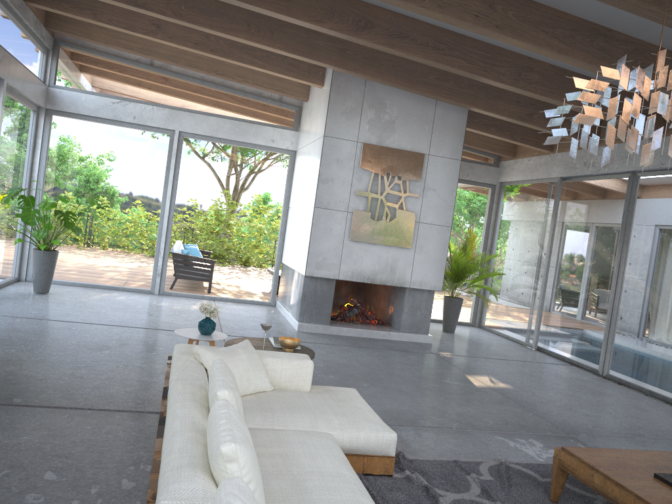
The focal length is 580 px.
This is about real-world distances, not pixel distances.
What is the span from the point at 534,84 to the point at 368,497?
541 centimetres

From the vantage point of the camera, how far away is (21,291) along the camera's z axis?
8.11 meters

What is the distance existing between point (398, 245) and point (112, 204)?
4.63 m

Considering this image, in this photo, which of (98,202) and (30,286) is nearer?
(30,286)

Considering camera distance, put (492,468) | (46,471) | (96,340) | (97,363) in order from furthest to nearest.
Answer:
(96,340) > (97,363) > (492,468) > (46,471)

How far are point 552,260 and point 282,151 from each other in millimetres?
4729

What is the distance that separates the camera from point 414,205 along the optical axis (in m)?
8.24

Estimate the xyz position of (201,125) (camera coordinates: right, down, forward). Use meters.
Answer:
(-2.18, -2.06, 9.47)

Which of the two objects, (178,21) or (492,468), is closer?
(492,468)

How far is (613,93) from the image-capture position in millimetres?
6843

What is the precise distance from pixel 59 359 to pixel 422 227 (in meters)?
5.05

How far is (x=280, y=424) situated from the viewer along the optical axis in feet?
11.1

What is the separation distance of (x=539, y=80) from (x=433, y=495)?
499 cm

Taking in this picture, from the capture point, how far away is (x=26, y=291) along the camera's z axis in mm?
8118

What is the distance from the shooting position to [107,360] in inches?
206

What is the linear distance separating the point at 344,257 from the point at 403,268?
2.93 feet

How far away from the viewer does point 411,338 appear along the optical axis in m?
8.38

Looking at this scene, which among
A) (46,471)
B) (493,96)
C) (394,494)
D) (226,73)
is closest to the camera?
(46,471)

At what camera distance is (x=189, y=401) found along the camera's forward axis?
9.22 feet

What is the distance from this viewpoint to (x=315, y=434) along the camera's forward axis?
3.20 metres

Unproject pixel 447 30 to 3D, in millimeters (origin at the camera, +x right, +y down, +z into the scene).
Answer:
(1210, -2395, 6292)

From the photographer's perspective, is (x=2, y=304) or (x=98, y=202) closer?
(x=2, y=304)

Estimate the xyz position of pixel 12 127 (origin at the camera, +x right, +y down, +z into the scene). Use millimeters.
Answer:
(-4373, -1679, 7858)
